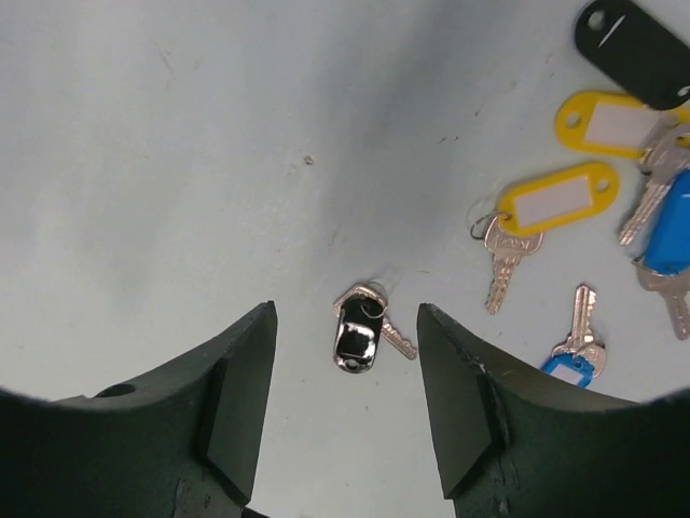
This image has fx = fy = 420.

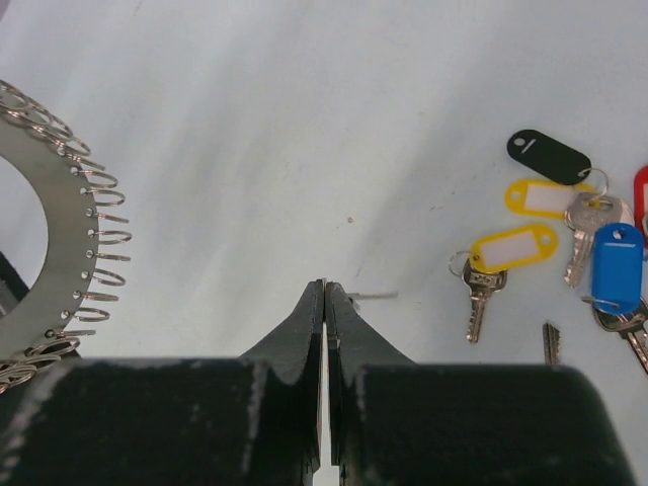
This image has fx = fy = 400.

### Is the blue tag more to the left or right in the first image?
right

